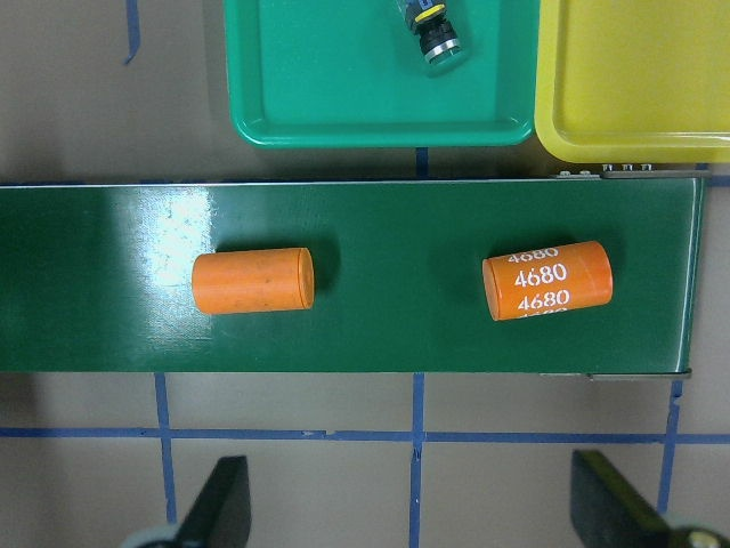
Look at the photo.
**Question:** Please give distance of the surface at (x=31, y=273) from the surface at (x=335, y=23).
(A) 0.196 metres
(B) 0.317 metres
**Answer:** B

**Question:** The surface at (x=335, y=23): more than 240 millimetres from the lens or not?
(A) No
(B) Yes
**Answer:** B

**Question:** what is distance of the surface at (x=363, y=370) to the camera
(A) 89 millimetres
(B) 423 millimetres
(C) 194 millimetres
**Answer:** B

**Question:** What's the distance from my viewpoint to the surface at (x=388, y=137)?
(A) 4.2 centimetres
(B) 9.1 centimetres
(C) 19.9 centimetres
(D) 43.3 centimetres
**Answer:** D

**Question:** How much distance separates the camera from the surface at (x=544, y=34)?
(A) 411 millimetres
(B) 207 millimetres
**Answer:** A

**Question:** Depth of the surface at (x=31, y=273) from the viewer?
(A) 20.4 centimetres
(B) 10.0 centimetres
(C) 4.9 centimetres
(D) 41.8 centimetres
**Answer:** D

